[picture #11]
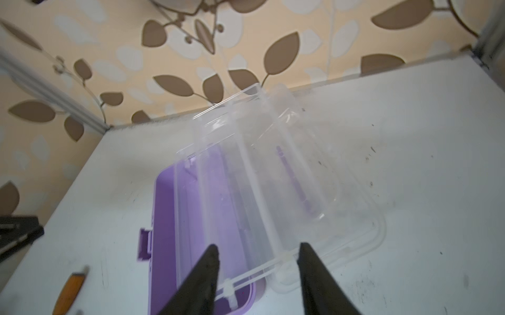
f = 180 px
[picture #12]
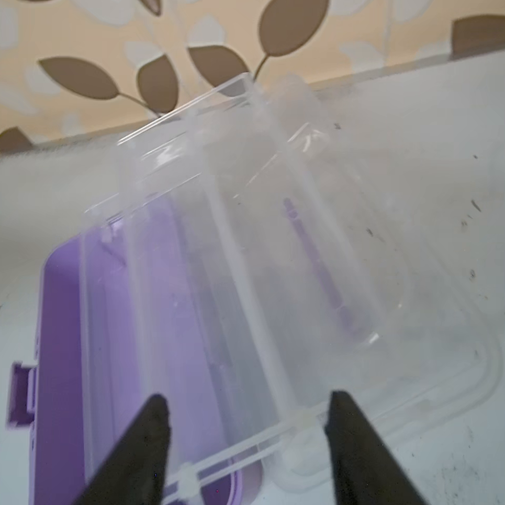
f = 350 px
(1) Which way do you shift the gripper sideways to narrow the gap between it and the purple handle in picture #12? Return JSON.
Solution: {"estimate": "left"}
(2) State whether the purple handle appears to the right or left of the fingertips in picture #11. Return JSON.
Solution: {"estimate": "left"}
